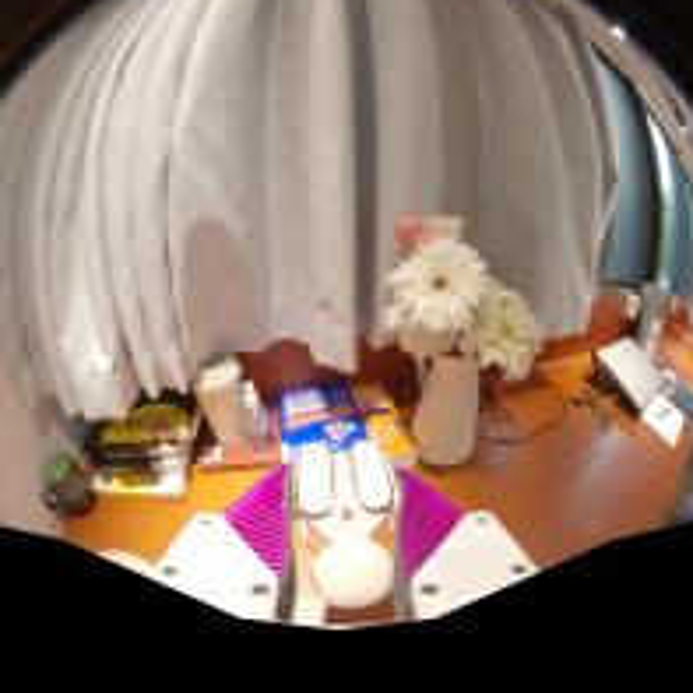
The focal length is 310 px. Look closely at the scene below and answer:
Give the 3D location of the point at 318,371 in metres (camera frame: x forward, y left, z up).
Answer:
(0.627, 0.057, -0.050)

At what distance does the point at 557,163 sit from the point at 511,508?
23.97 inches

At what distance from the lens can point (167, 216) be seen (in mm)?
299

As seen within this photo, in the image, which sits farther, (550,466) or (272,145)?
(550,466)

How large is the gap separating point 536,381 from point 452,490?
17.61 inches

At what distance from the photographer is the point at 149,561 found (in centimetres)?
29.9

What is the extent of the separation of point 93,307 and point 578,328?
3.020 feet

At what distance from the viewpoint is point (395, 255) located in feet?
1.413

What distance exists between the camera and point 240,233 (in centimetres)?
38.0

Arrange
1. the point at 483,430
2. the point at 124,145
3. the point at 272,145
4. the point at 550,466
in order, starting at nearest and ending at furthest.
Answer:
the point at 124,145, the point at 272,145, the point at 550,466, the point at 483,430

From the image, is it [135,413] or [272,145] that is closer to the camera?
[272,145]

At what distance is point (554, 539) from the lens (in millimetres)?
318

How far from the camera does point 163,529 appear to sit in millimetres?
360

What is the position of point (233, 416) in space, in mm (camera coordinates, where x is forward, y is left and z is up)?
(488, 190, -119)

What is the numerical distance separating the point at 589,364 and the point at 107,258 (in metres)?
1.200

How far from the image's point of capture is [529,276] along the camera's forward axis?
0.482 m

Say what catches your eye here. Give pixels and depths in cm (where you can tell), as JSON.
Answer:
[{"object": "desk", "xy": [543, 434], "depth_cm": 53.7}, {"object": "white mouse", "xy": [353, 564]}]

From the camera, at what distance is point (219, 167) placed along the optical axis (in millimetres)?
312
